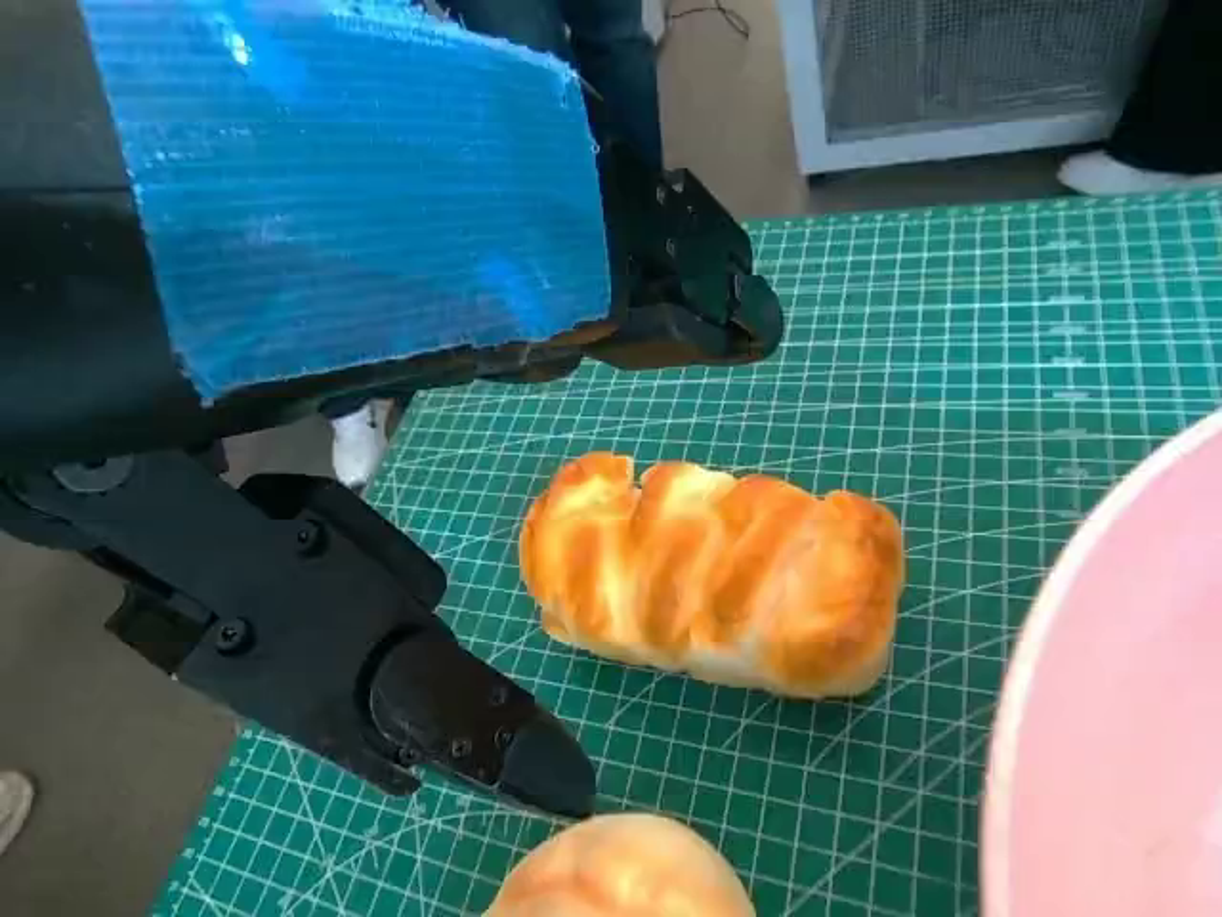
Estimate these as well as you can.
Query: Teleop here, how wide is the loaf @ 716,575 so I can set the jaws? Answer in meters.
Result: Something like 0.059 m.
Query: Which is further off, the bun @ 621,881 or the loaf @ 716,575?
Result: My answer is the loaf.
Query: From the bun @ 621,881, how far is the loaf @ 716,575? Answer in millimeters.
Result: Roughly 75 mm in a straight line.
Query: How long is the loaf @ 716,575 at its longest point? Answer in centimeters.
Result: Around 10.6 cm long.
